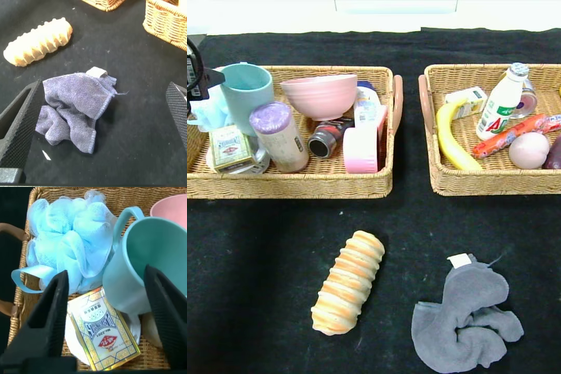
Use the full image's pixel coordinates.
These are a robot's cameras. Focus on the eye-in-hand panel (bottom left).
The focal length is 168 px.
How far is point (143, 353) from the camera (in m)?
0.251
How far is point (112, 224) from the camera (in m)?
0.210
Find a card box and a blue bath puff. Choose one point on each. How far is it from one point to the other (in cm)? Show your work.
Card box: at (103, 330), depth ~ 20.8 cm
Blue bath puff: at (64, 233), depth ~ 20.3 cm
Offset in the image plane ~ 12.7 cm
Depth offset = 20.8 - 20.3 = 0.5 cm
Distance = sqrt(offset in the image plane**2 + depth offset**2) = sqrt(12.7**2 + 0.5**2) = 12.7 cm
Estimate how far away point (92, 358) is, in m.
0.202
